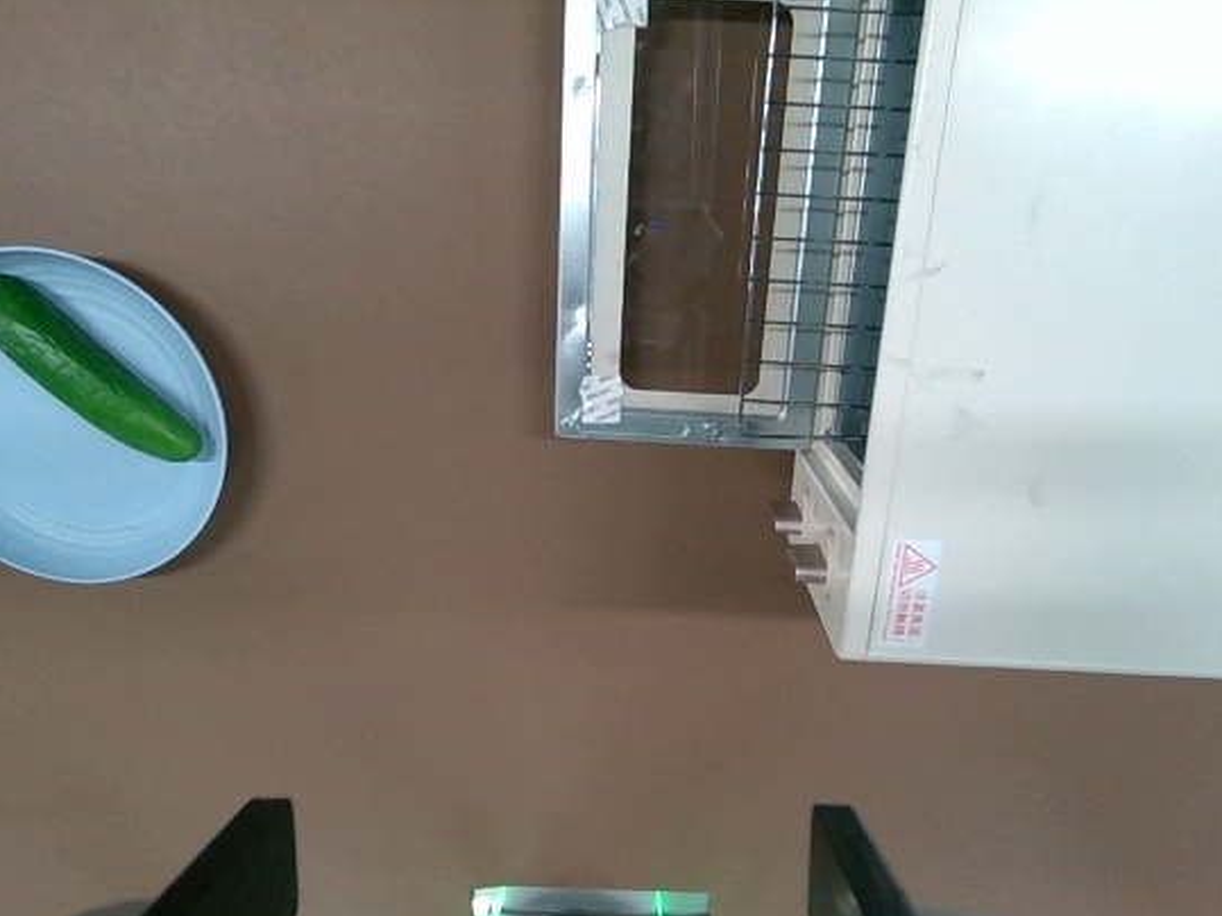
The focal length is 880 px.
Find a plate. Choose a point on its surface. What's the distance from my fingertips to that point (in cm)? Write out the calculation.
Where the fingertips would meet: pixel (569, 805), depth ≈ 15.5 cm
Plate: pixel (66, 504), depth ≈ 60.5 cm
Forward = object depth − fingertip depth = 60.5 − 15.5 = 45.0 cm
Right of the fingertips ≈ -37.9 cm
Down from the fingertips ≈ -5.3 cm
Total distance = √(forward² + right² + down²) = √(45.0² + (-37.9)² + (-5.3)²) = 59.1 cm
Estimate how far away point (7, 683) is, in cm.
65.9
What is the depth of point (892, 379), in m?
0.372
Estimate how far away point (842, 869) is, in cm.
11.5
